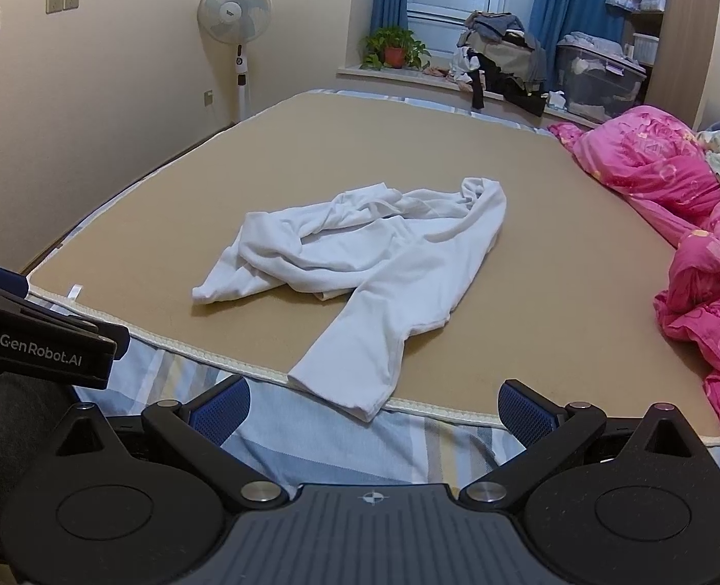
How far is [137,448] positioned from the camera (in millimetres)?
78

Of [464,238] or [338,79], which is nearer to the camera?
[464,238]

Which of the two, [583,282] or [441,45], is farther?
[441,45]

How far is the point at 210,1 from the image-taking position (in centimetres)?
154.0

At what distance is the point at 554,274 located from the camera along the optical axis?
2.060 ft

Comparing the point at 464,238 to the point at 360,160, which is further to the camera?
the point at 360,160

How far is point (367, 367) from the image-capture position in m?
0.43

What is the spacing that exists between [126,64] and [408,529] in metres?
2.05

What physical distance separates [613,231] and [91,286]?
3.640 ft

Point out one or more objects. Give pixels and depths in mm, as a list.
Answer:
- pink duvet (649, 173): 895 mm
- standing fan (234, 14): 1601 mm
- potted plant (392, 46): 2132 mm
- storage bin (598, 80): 1677 mm

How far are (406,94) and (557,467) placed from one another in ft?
7.63

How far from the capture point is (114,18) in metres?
1.13

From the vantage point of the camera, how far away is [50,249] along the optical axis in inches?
47.64

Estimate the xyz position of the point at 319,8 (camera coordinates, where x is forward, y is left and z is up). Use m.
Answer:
(1.801, 0.256, 1.665)

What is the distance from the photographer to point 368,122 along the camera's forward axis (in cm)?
123.3

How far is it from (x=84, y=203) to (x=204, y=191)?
1.17 metres

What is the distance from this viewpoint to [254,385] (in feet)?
1.34

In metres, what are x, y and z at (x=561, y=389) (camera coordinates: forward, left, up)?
(0.427, -0.253, -0.123)
